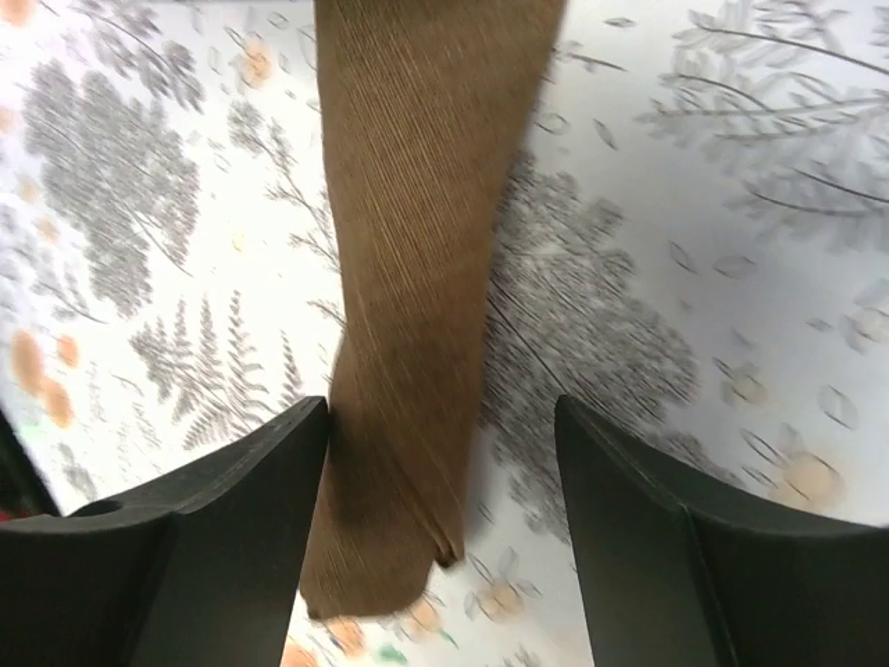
> After a 0.85 inches push forward along its pointing axis, is the end effector still shy of the cloth near (427, 84)? Answer yes or no.
yes
> For this frame, decide whether the end effector is aligned with the cloth near (427, 84) to within 1 inch. Answer yes or no.
no
